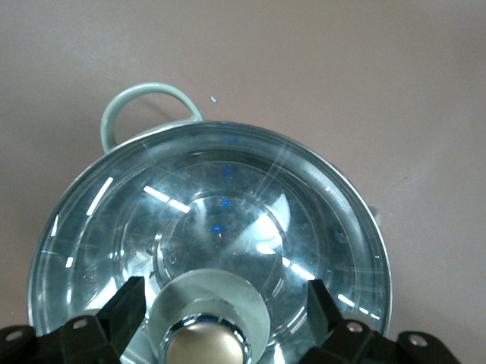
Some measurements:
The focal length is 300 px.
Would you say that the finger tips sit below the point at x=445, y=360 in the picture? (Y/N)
N

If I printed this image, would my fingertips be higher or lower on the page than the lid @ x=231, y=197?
lower

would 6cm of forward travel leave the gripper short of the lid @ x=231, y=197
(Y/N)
Y

